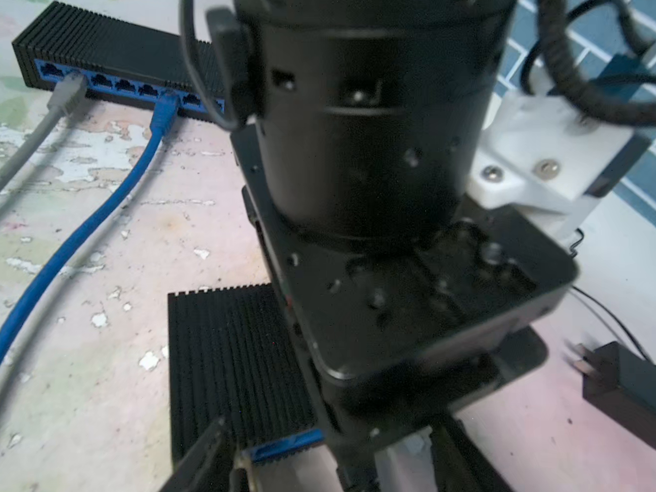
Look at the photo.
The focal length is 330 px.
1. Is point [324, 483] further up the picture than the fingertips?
No.
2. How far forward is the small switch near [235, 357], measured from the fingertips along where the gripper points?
Looks like 0.040 meters.
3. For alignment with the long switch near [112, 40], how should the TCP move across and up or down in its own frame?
Move the gripper 0.152 meters to the left and 0.100 meters up.
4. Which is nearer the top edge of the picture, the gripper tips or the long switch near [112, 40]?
The long switch near [112, 40] is closer to the top edge than the gripper tips.
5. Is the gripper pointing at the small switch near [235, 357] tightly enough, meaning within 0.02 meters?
no
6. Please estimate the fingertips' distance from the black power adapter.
Roughly 0.208 meters.
